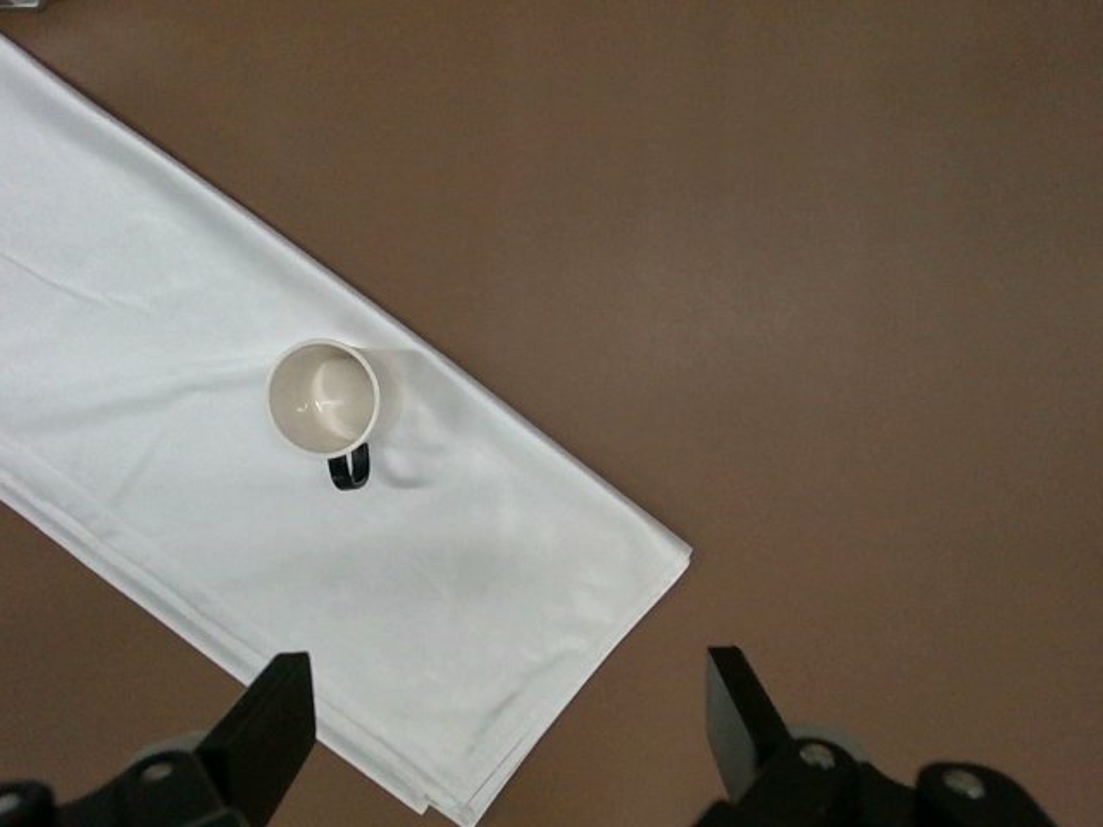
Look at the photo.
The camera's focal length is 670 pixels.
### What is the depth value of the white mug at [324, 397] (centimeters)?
About 48.2 cm.

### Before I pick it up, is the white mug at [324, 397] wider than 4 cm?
Yes.

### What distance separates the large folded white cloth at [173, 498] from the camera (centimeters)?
About 50.4 cm.

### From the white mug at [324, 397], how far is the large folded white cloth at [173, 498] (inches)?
About 5.8 in.

